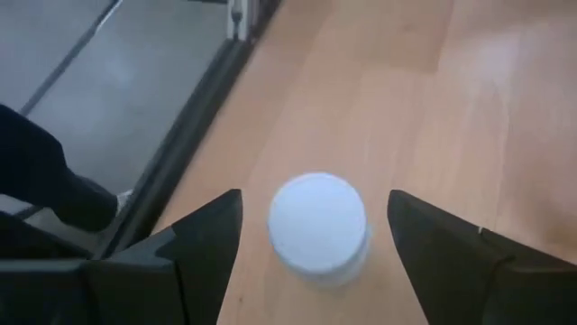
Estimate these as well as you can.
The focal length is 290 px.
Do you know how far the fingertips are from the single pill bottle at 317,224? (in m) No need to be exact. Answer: 0.02
